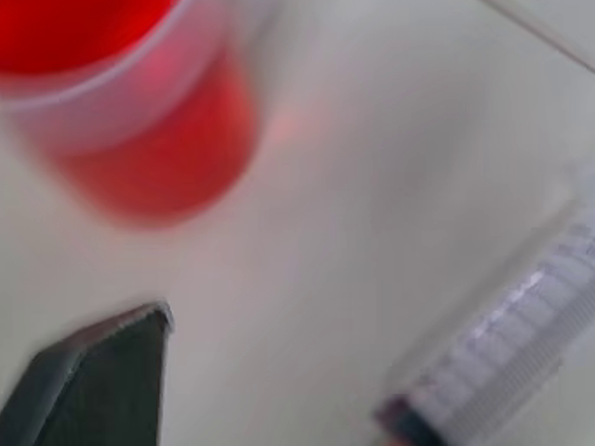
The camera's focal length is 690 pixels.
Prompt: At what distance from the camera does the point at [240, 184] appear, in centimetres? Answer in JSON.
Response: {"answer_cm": 26.2}

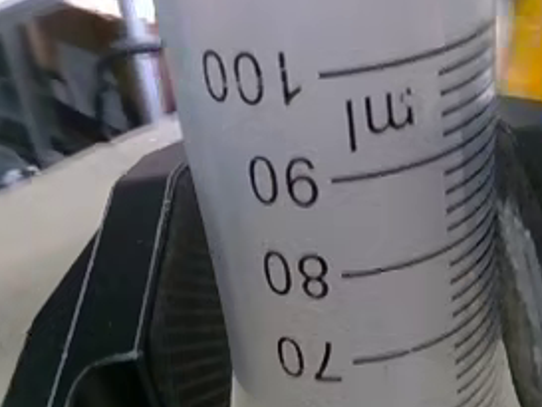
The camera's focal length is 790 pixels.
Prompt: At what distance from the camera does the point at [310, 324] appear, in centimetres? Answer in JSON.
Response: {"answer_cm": 8.3}

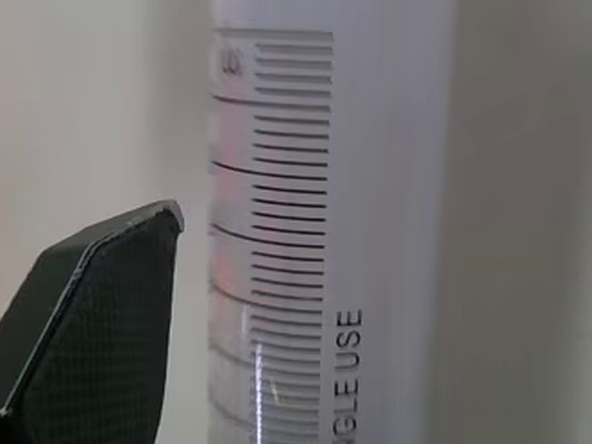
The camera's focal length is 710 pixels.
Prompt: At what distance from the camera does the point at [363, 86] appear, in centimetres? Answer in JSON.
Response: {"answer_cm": 8.6}

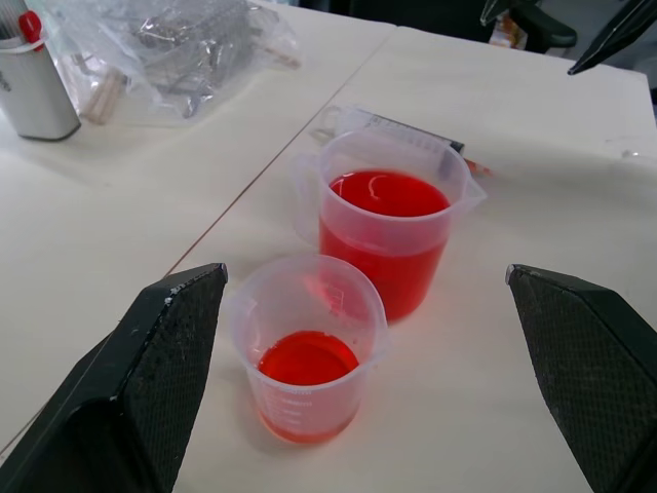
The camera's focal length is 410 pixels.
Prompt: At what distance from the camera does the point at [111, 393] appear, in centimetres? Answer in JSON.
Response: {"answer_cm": 5.5}

